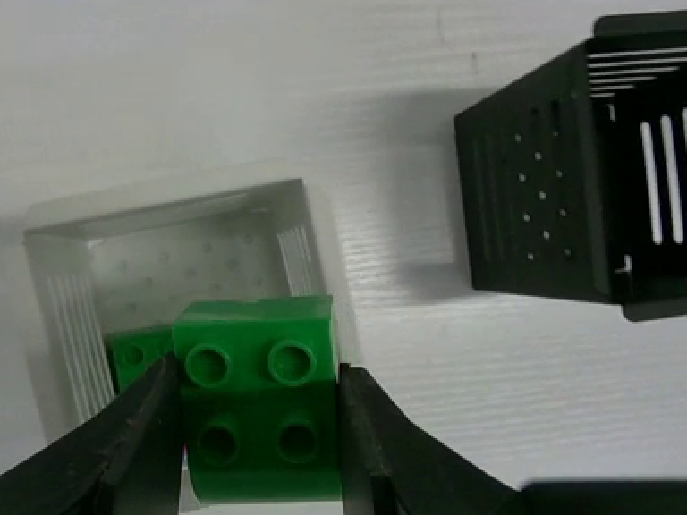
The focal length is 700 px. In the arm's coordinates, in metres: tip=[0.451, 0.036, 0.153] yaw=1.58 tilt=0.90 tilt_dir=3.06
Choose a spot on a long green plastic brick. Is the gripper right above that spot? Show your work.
Long green plastic brick: at (258, 358)
Where the gripper would land: (263, 379)
Offset right in the picture: about -0.001 m
Offset up in the picture: about 0.005 m
Picture right, in the arm's axes = (cos(yaw), sin(yaw)) = (cos(1.58), sin(1.58)) = (-0.009, 1.000)
Picture up, in the arm's axes = (-sin(yaw), cos(yaw)) = (-1.000, -0.009)
Move = offset right * picture right + offset up * picture up = -0.001 * (-0.009, 1.000) + 0.005 * (-1.000, -0.009) = (-0.005, -0.001) m
New position = tip + move = (0.451, 0.036) + (-0.005, -0.001) = (0.446, 0.035) m
Length of the move = sqrt((-0.005)^2 + (-0.001)^2) = 0.005 m
Lined up (within 0.02 m)? 0.005 < 0.02, so yes
